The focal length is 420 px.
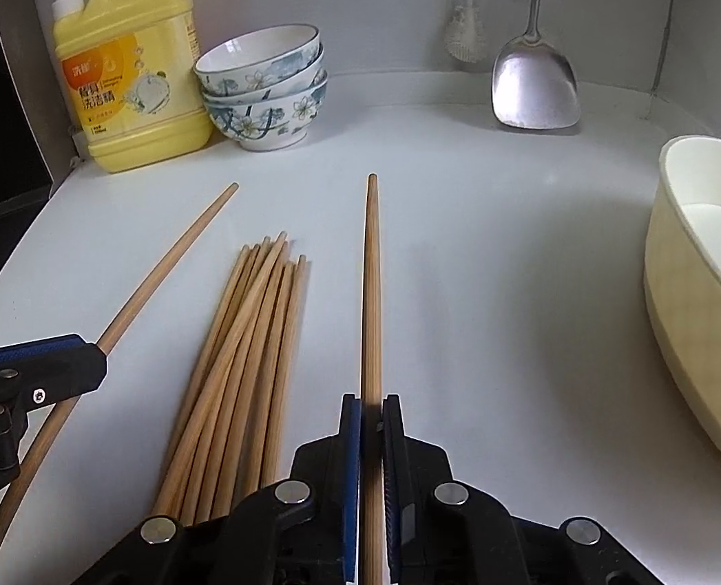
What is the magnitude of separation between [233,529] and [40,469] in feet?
0.611

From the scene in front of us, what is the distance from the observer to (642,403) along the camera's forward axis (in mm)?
177

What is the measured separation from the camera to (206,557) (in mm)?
64

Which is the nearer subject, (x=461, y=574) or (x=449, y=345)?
(x=461, y=574)

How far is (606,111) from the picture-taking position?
0.442 meters

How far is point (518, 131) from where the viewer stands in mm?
391

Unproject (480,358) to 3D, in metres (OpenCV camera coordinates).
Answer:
(0.060, 0.033, 0.205)

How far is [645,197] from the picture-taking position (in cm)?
30.9

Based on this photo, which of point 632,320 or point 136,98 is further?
point 136,98

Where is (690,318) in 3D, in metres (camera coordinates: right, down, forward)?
(0.151, 0.010, 0.150)

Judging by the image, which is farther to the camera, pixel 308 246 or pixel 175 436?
pixel 308 246

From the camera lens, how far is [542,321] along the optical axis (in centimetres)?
21.9

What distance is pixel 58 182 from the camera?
1.290 ft

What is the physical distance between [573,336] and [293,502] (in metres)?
0.189

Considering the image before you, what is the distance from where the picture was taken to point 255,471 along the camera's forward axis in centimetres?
16.5

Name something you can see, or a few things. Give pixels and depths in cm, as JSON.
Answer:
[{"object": "hanging metal spatula", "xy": [535, 85], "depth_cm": 34.8}, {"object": "yellow detergent jug", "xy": [132, 65], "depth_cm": 30.5}]

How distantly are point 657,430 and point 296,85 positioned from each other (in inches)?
13.90

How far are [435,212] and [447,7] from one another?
26.1 cm
